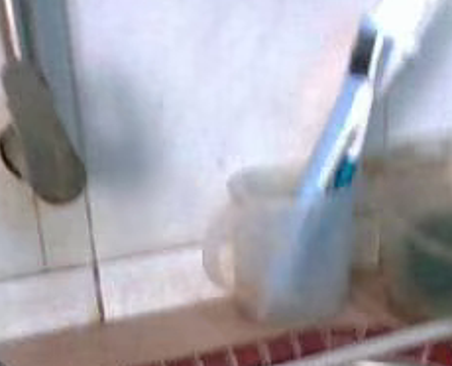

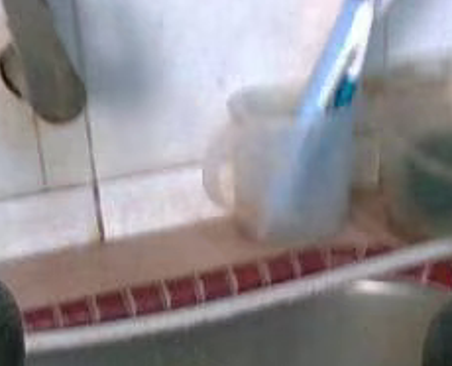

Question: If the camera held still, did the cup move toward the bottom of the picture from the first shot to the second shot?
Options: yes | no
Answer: no

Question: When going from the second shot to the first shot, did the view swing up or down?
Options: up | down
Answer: up

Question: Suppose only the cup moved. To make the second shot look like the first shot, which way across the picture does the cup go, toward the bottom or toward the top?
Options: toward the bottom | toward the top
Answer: toward the bottom

